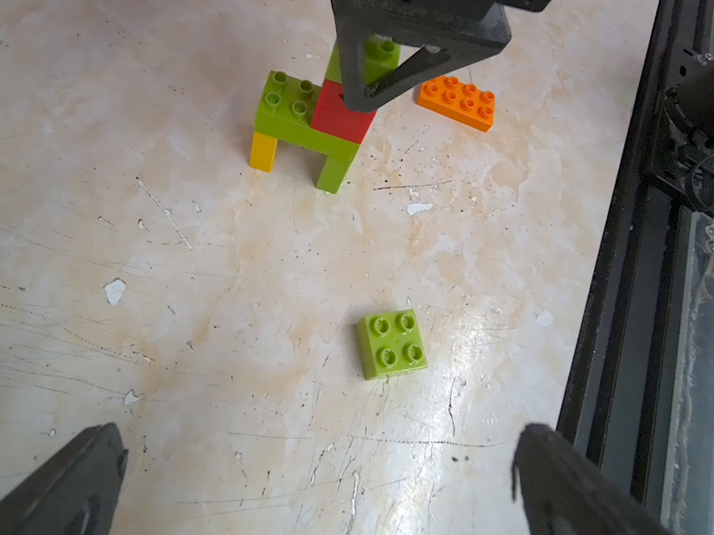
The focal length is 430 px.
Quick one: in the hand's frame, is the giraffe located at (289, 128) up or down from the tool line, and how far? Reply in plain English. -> About 15 millimeters up.
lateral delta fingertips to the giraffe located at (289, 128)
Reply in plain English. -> 12 millimeters to the left, approximately.
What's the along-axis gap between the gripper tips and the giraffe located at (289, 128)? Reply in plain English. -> Something like 179 millimeters.
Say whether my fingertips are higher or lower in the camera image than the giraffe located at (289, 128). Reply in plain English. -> The fingertips are lower in the camera image.
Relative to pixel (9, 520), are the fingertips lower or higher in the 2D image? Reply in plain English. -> The fingertips are higher in the 2D image.
